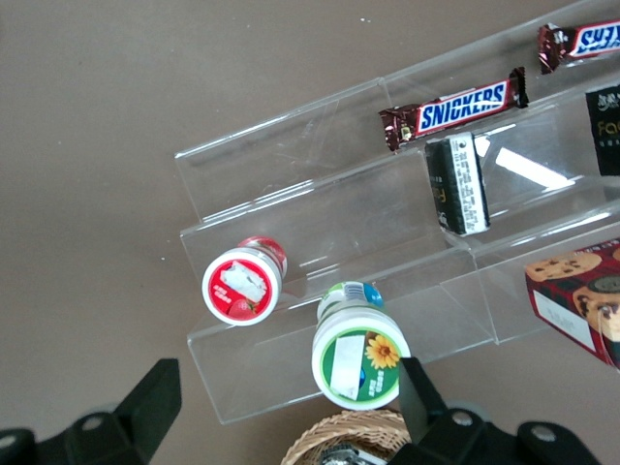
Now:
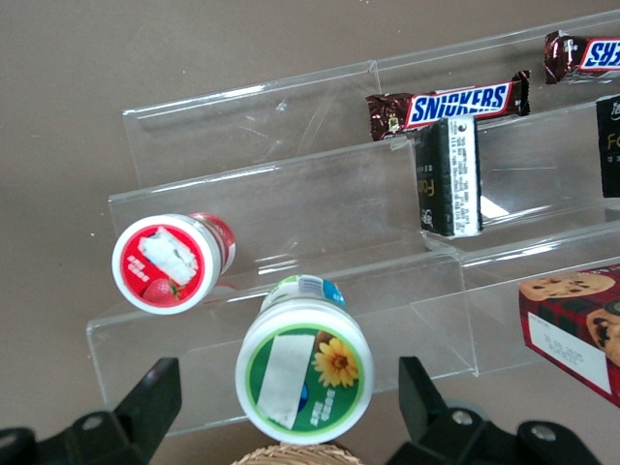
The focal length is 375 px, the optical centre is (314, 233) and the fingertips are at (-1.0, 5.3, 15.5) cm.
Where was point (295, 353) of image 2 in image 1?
[352, 348]
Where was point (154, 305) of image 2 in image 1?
[238, 319]
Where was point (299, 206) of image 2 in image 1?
[334, 220]
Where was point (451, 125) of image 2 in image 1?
[453, 144]
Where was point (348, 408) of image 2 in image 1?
[394, 382]
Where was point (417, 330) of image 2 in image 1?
[443, 314]
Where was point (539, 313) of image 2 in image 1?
[541, 291]
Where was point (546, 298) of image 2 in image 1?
[545, 279]
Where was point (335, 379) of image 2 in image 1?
[383, 363]
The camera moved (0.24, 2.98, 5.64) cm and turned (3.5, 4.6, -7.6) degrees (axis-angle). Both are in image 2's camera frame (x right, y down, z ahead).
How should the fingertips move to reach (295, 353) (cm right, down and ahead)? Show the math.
Match in image 1: (352, 348)
Lens distortion: small
Corrected for the turn = (352, 348) rotated by (-3.5, -4.6, 7.6) degrees = (305, 375)
Disparity in y = 375 - 353 = 22 px
Pixels from centre = 375 - 233 = 142 px
Depth = (focal length * move down - pixels from centre * move ahead) / disparity = (375 * 2.98 - 142 * 5.64) / 22 = (1117.5 - 800.88) / 22 = 316.62 / 22 = 14.4 cm
Right of the camera = (x - centre x) * depth / focal length = (295 - 314) * 14.4 / 375 = -0.7 cm
Down from the camera = (y - centre y) * depth / focal length = (353 - 233) * 14.4 / 375 = 4.6 cm
From the fingertips = (right, down, depth) - fingertips = (-0.7, 4.6, 14.4) - (-1.0, 5.3, 15.5) = (0.3, -0.7, -1.1) cm
Between the fingers? yes
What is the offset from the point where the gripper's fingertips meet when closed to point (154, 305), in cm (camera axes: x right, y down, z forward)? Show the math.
Match in image 1: (238, 319)
Lens distortion: small
Corrected for the turn = (238, 319) rotated by (-3.5, -4.6, 7.6) degrees = (192, 332)
Disparity in x = 192 - 154 = 38 px
Pixels from centre = 192 - 314 = -122 px
Depth = (focal length * move right - pixels from centre * move ahead) / disparity = (375 * 0.24 - (-122) * 5.64) / 38 = (90 - (-688.08)) / 38 = 778.08 / 38 = 20.5 cm
Right of the camera = (x - centre x) * depth / focal length = (154 - 314) * 20.5 / 375 = -8.7 cm
Down from the camera = (y - centre y) * depth / focal length = (305 - 233) * 20.5 / 375 = 3.9 cm
From the fingertips = (right, down, depth) - fingertips = (-8.7, 3.9, 20.5) - (-1.0, 5.3, 15.5) = (-7.7, -1.4, 5.0) cm
Between the fingers? no
